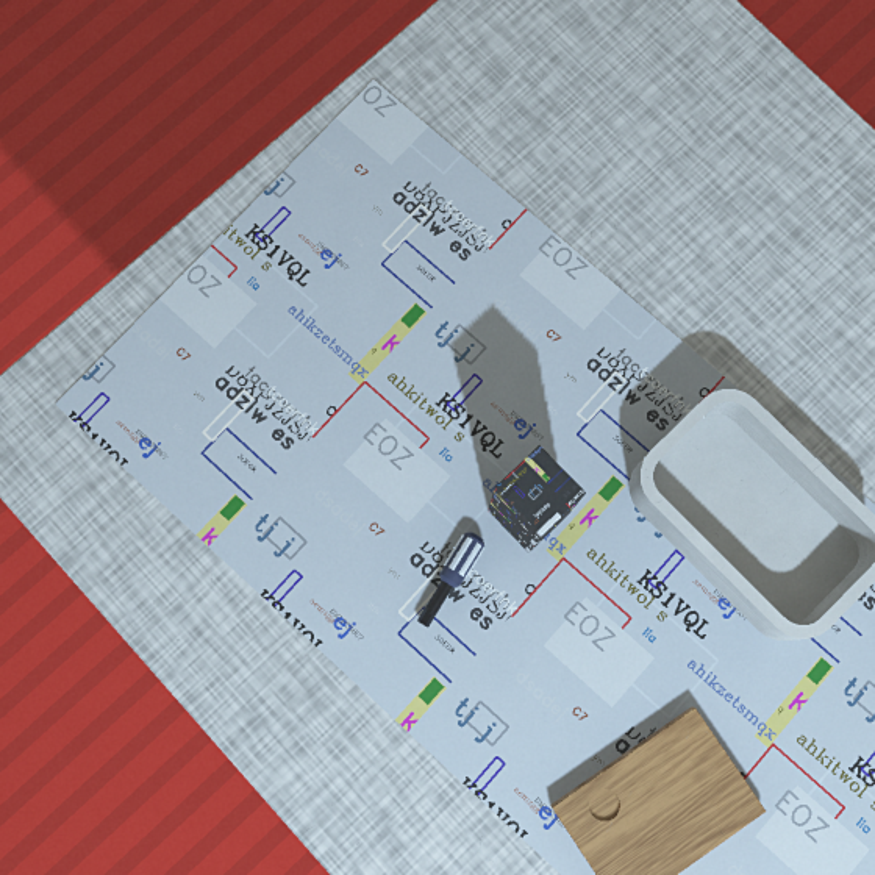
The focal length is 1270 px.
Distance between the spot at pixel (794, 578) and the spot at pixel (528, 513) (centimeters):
23.1
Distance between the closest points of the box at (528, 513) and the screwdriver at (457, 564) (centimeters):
1.8
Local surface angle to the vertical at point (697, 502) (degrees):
90
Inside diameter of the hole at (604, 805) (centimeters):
2.2
